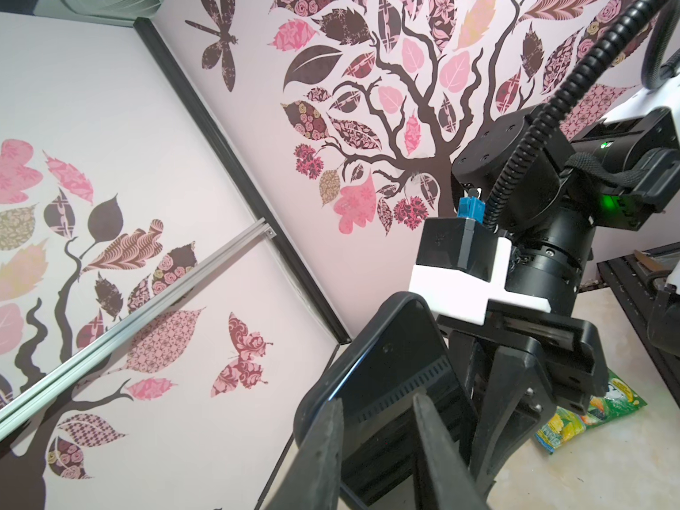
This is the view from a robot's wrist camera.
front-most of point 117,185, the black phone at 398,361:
the black phone at 398,361
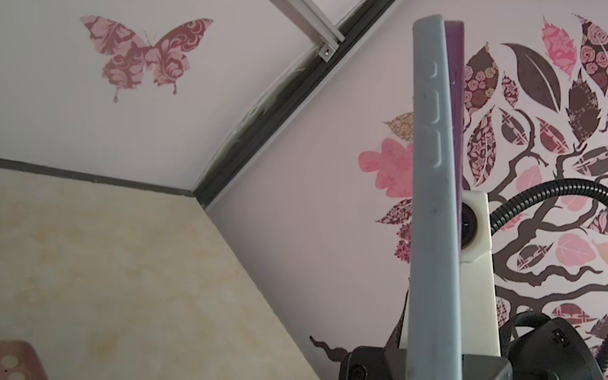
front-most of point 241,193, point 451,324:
point 451,324
